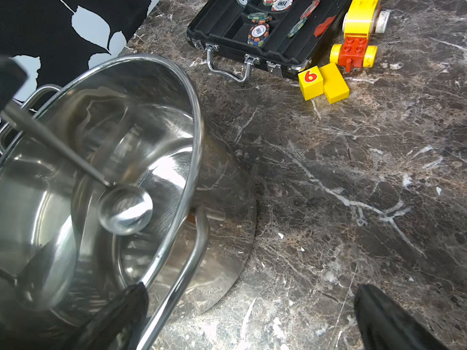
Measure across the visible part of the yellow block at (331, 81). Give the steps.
Actual size ≈ 6.0 cm
Endpoints: (324, 65), (341, 100)
Size in the image = √((341 - 324)² + (100 - 65)²) = 39 px
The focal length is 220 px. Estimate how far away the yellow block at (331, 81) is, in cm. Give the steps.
Depth = focal length · actual size / size in the image = 220 · 6.0 / 39 = 33.8 cm
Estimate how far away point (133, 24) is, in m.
0.64
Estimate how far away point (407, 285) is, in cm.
21.8
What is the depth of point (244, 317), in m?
0.25
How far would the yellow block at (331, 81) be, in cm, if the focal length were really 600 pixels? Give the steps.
Depth = focal length · actual size / size in the image = 600 · 6.0 / 39 = 92.3 cm
